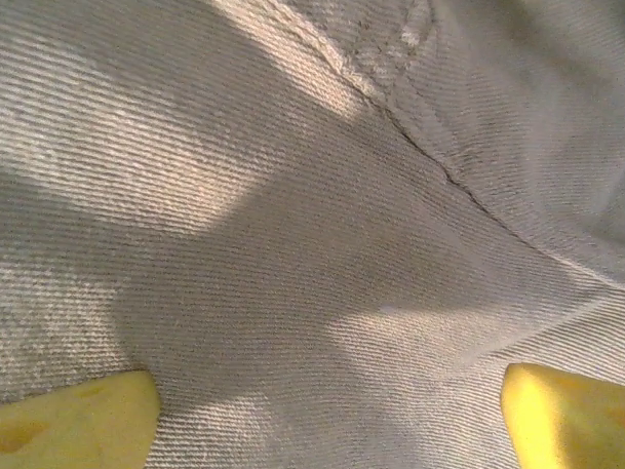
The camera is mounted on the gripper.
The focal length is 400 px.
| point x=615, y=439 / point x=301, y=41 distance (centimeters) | 9.7 |
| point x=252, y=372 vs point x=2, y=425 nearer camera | point x=2, y=425 |
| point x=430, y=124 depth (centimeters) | 11.2 |
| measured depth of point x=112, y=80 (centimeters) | 8.0 |
